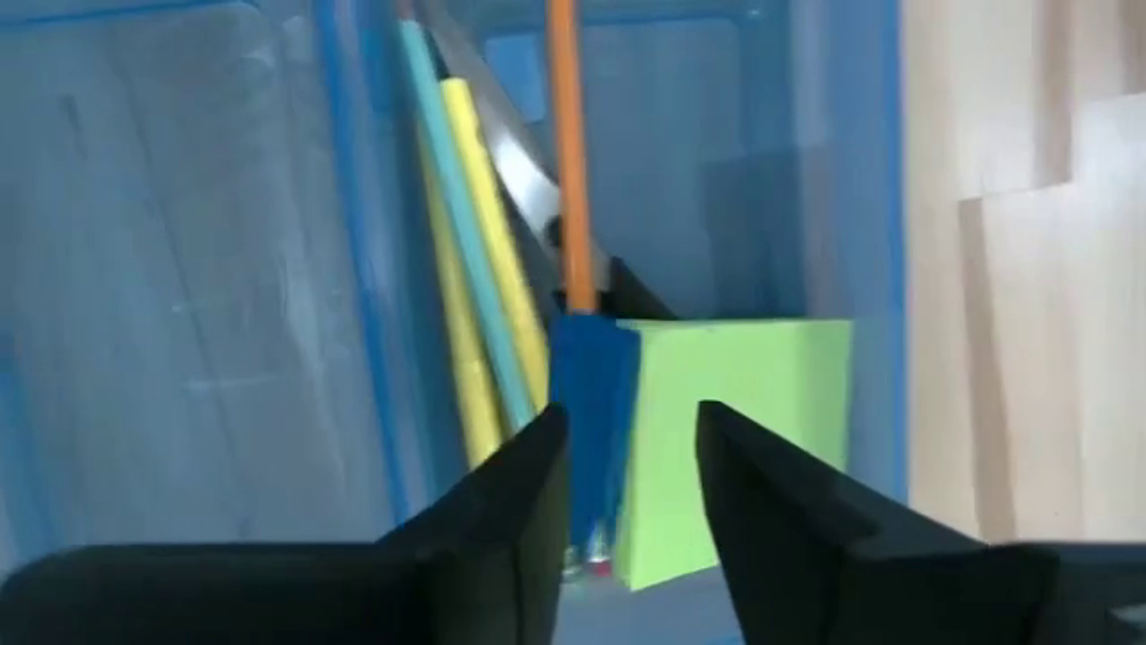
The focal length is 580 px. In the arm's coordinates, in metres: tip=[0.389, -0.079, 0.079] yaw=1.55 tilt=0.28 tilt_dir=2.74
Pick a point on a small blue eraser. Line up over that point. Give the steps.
Small blue eraser: at (591, 412)
Going straight down, the gripper lands at: (596, 380)
Error right in the image ≈ -0.001 m
Error up in the image ≈ -0.009 m
Image right, in the arm's axes = (cos(yaw), sin(yaw)) = (cos(1.55), sin(1.55)) = (0.021, 1.000)
Image up, in the arm's axes = (-sin(yaw), cos(yaw)) = (-1.000, 0.021)
Move = error right · image right + error up · image up = -0.001 · (0.021, 1.000) + (-0.009) · (-1.000, 0.021) = (0.009, -0.001) m
New position = tip + move = (0.389, -0.079) + (0.009, -0.001) = (0.398, -0.080) m
Distance to move = √(0.009² + (-0.001)²) = 0.009 m
Lined up to begin with (within 0.02 m)? 0.009 < 0.02, so yes
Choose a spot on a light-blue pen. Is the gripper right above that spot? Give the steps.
Light-blue pen: at (471, 232)
Going straight down, the gripper lands at: (596, 380)
Error right in the image ≈ -0.035 m
Error up in the image ≈ 0.041 m
Image right, in the arm's axes = (cos(yaw), sin(yaw)) = (cos(1.55), sin(1.55)) = (0.021, 1.000)
Image up, in the arm's axes = (-sin(yaw), cos(yaw)) = (-1.000, 0.021)
Move = error right · image right + error up · image up = -0.035 · (0.021, 1.000) + 0.041 · (-1.000, 0.021) = (-0.042, -0.034) m
New position = tip + move = (0.389, -0.079) + (-0.042, -0.034) = (0.347, -0.113) m
Distance to move = √((-0.042)² + (-0.034)²) = 0.054 m
Lined up (within 0.02 m)? 0.054 ≥ 0.02, so no
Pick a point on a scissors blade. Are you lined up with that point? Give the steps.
Scissors blade: at (511, 153)
Going straight down, the gripper lands at: (596, 380)
Error right in the image ≈ -0.023 m
Error up in the image ≈ 0.066 m
Image right, in the arm's axes = (cos(yaw), sin(yaw)) = (cos(1.55), sin(1.55)) = (0.021, 1.000)
Image up, in the arm's axes = (-sin(yaw), cos(yaw)) = (-1.000, 0.021)
Move = error right · image right + error up · image up = -0.023 · (0.021, 1.000) + 0.066 · (-1.000, 0.021) = (-0.066, -0.022) m
New position = tip + move = (0.389, -0.079) + (-0.066, -0.022) = (0.323, -0.101) m
Distance to move = √((-0.066)² + (-0.022)²) = 0.070 m
Lined up (within 0.02 m)? 0.070 ≥ 0.02, so no
